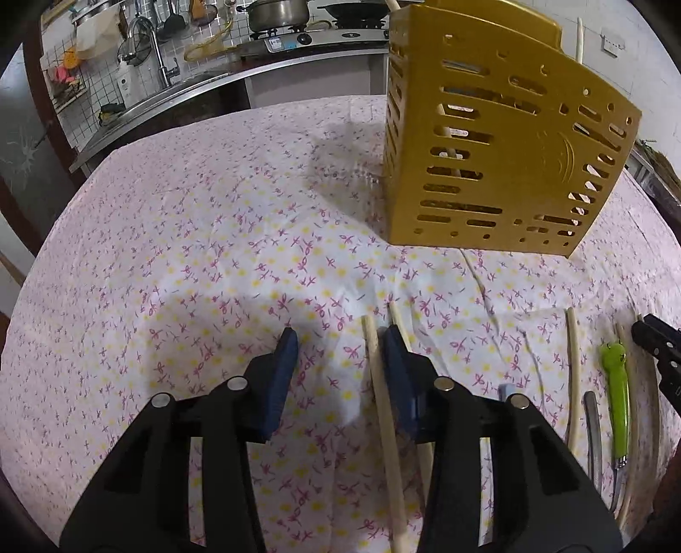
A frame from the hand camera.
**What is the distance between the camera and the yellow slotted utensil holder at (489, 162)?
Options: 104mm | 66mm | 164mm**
104mm

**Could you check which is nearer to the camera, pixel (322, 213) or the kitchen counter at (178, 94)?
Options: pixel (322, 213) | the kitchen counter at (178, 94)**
pixel (322, 213)

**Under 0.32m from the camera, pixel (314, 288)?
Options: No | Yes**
Yes

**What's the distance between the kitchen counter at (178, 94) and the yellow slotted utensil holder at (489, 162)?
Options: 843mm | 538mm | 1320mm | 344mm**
843mm

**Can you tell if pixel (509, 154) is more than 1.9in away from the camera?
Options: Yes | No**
Yes

